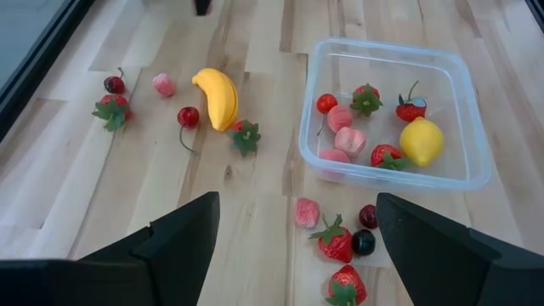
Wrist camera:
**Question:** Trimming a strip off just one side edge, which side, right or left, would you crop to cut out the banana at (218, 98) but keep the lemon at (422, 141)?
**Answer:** left

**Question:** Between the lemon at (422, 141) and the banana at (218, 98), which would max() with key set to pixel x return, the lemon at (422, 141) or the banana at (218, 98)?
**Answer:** the lemon

